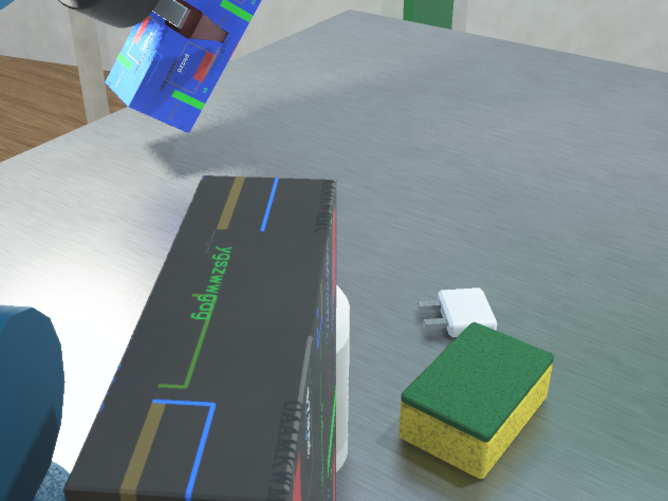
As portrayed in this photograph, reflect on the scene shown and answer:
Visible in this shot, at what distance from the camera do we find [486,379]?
510 mm

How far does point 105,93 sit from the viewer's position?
2.744 m

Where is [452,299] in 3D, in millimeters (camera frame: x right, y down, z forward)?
(88, 36, 620)

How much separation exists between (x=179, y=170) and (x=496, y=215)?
0.311m

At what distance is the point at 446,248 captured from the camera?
0.703 metres

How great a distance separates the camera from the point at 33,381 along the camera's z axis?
373 millimetres

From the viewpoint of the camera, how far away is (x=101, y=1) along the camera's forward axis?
636 millimetres

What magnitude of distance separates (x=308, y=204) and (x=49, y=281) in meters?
0.394

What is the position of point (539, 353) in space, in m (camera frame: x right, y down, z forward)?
(0.130, 0.065, 0.531)

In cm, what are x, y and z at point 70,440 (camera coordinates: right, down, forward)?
(-16.4, 11.8, 51.7)

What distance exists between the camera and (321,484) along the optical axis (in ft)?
1.108

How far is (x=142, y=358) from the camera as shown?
0.837 ft

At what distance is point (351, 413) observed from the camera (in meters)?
0.537

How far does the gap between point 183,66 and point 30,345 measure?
0.454 m

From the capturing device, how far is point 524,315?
625 mm
